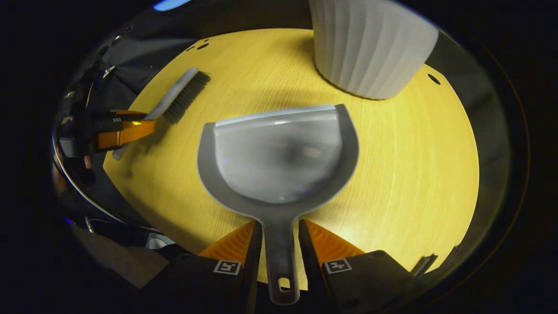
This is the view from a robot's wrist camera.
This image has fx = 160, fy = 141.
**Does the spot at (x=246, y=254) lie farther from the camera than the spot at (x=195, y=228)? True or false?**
false

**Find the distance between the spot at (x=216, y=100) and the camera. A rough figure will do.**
around 10 inches

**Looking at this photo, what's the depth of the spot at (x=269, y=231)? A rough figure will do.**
around 5 inches

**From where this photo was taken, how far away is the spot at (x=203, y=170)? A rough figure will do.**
around 7 inches

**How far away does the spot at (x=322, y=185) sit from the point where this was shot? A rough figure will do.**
around 7 inches

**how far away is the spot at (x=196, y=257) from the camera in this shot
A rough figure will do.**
around 3 inches

